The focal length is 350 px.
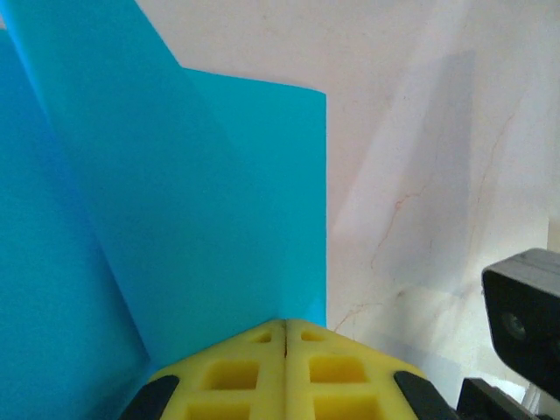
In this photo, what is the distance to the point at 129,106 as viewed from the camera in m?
0.060

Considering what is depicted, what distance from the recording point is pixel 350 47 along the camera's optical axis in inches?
4.45

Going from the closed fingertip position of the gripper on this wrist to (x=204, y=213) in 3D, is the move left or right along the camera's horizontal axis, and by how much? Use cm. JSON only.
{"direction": "left", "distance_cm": 1.8}

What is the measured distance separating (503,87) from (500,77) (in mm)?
11

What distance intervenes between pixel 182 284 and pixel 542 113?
1.424 feet

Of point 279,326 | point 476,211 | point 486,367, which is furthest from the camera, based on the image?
point 486,367

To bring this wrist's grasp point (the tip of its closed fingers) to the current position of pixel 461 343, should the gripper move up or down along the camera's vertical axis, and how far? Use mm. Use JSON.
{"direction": "down", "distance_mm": 52}

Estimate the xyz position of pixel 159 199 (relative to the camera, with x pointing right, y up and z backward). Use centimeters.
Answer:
(-2.3, 0.2, -6.6)

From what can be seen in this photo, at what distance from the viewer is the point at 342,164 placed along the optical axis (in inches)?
4.51

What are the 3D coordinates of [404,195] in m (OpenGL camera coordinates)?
(0.054, 0.006, -0.148)

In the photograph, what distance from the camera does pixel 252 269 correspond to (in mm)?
84

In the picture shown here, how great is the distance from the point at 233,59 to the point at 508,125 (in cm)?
26.6

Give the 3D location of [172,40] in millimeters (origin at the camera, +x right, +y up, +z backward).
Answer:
(-22, 35, -70)

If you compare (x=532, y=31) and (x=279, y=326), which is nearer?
(x=279, y=326)

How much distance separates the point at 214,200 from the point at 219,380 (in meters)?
0.038

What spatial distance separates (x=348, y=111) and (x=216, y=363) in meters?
0.086

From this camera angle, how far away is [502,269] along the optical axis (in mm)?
121

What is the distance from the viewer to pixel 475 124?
0.208 metres

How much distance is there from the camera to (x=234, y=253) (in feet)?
0.260

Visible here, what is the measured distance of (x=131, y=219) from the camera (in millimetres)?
62

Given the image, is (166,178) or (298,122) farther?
(298,122)

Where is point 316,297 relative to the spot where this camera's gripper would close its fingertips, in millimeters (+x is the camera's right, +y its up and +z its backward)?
(9, 8, -12)

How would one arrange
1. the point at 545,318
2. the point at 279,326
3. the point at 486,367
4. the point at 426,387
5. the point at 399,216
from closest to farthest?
1. the point at 426,387
2. the point at 279,326
3. the point at 545,318
4. the point at 399,216
5. the point at 486,367

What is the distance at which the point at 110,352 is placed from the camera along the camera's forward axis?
6.2cm

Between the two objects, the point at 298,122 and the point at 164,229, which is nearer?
the point at 164,229

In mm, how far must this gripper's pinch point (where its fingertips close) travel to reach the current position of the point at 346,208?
48
